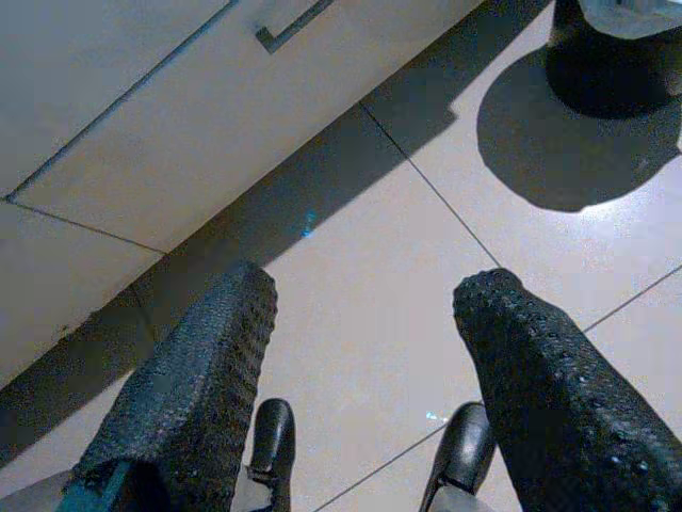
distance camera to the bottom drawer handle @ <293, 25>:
46.9 cm
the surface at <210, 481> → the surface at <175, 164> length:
55.5 cm
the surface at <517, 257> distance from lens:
64.2 cm
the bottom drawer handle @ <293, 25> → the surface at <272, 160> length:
24.7 cm
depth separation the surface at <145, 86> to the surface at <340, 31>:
8.3 cm
